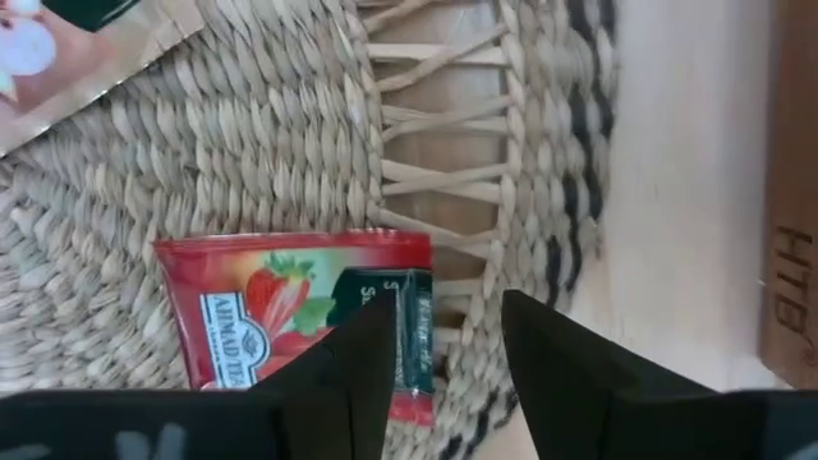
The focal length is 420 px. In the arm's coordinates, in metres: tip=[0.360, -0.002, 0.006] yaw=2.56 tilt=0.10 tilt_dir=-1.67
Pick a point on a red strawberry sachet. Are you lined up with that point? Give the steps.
Red strawberry sachet: at (265, 289)
Going straight down, the gripper lands at: (448, 289)
Error right in the picture ≈ -0.051 m
Error up in the picture ≈ 0.001 m
Picture right, in the arm's axes = (cos(yaw), sin(yaw)) = (cos(2.56), sin(2.56)) = (-0.836, 0.549)
Picture up, in the arm's axes = (-sin(yaw), cos(yaw)) = (-0.549, -0.836)
Move = error right × picture right + error up × picture up = -0.051 × (-0.836, 0.549) + 0.001 × (-0.549, -0.836) = (0.042, -0.029) m
New position = tip + move = (0.360, -0.002) + (0.042, -0.029) = (0.402, -0.031) m
Length of the move = √(0.042² + (-0.029)²) = 0.051 m
Lined up (within 0.02 m)? 0.051 ≥ 0.02, so no
